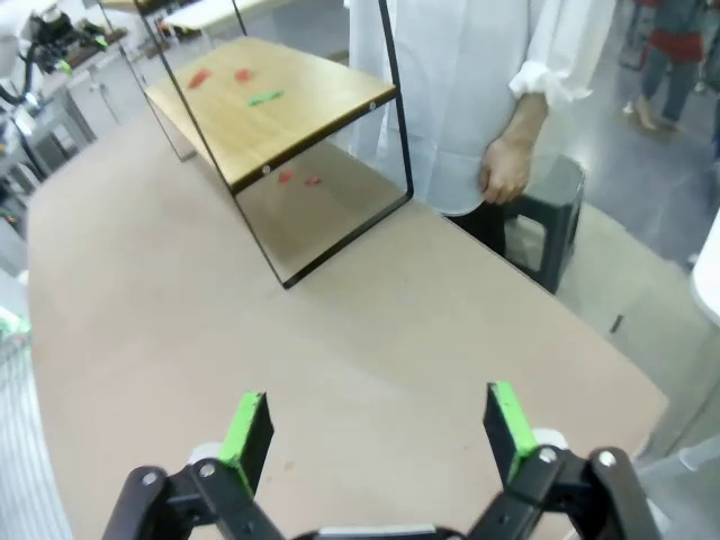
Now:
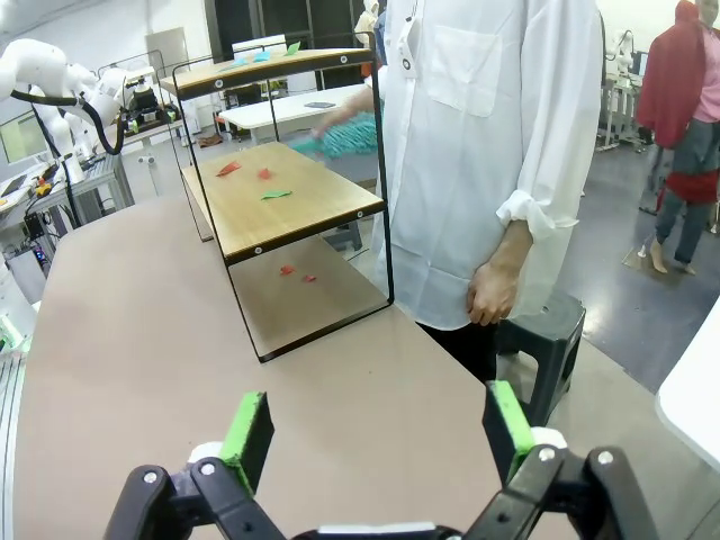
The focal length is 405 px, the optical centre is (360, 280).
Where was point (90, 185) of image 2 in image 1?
[45, 130]
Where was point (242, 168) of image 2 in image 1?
[214, 73]
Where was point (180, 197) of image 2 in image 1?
[146, 119]
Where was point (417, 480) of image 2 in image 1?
[485, 393]
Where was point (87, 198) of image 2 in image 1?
[44, 145]
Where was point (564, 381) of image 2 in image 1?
[570, 245]
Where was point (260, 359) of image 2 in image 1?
[284, 285]
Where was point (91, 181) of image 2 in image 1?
[45, 127]
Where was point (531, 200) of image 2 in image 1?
[548, 72]
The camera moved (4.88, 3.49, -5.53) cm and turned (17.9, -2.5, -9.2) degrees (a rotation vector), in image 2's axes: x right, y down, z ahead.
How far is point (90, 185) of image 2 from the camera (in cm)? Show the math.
Match in image 1: (45, 130)
Lens distortion: too large to triangulate
Depth ≈ 192.0 cm
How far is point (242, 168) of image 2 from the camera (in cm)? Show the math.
Match in image 1: (214, 73)
Lens distortion: too large to triangulate
Depth ≈ 65.3 cm
